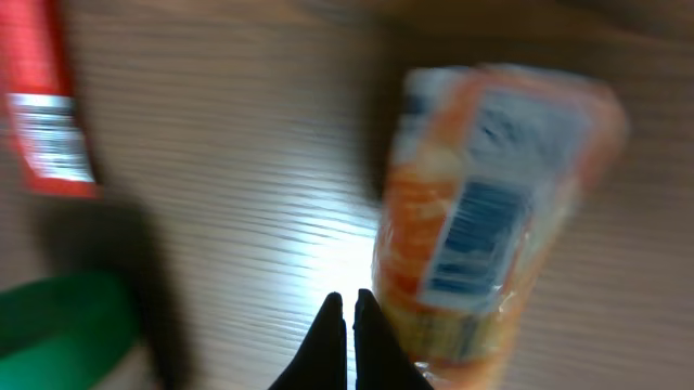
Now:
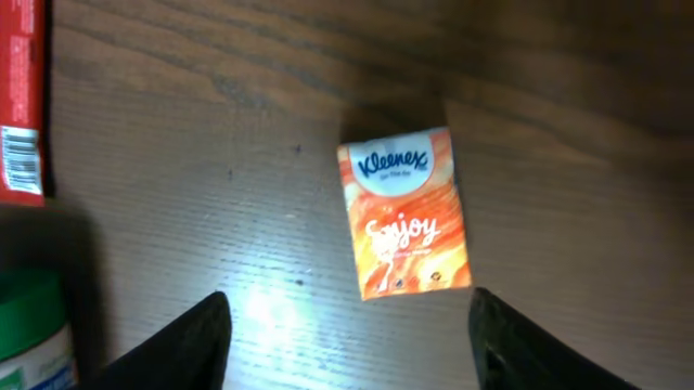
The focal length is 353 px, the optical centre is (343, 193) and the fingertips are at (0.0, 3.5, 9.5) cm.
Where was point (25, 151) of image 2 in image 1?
[62, 126]
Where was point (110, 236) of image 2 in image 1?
[172, 230]
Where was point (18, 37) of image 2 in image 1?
out of view
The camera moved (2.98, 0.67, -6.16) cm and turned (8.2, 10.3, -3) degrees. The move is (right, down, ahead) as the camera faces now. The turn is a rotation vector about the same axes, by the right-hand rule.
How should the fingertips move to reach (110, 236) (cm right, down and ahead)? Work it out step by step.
Same point in image 1: (172, 230)
Lens distortion: small
With the camera's turn undone = (172, 230) rotated by (-8.2, -10.3, 3) degrees = (76, 278)
Disparity in y = 278 - 236 = 42 px
Pixels from centre = 278 - 193 = 85 px
Depth = (focal length × move down - pixels from centre × move ahead) / disparity = (353 × 0.67 - 85 × (-6.16)) / 42 = (236.51 - (-523.6)) / 42 = 760.11 / 42 = 18.1 cm
Right of the camera ≈ -12.1 cm
Down from the camera ≈ 2.2 cm
Offset = (right, down, depth) - fingertips = (-12.1, 2.2, 18.1) - (0.0, 3.5, 9.5) = (-12.1, -1.3, 8.6) cm
Would closing now pinch that exact spot? no
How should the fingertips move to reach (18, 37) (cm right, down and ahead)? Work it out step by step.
Same point in image 1: out of view, so can't triangulate
Estimated depth ≈ 16.5 cm
Right of the camera ≈ -15.3 cm
Down from the camera ≈ -7.4 cm
Offset = (right, down, depth) - fingertips = (-15.3, -7.4, 16.5) - (0.0, 3.5, 9.5) = (-15.3, -10.9, 7.0) cm
Would closing now pinch that exact spot? no
